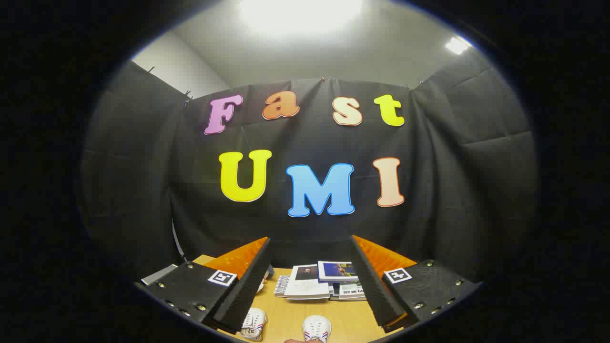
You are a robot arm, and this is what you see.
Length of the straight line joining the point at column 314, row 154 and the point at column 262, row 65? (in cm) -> about 256 cm
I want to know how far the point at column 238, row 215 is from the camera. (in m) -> about 0.81 m
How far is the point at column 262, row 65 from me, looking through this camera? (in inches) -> about 77 in
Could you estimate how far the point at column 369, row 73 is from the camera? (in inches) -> about 73 in
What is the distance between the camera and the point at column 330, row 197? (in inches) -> about 31 in
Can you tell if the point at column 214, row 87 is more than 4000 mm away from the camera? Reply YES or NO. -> NO
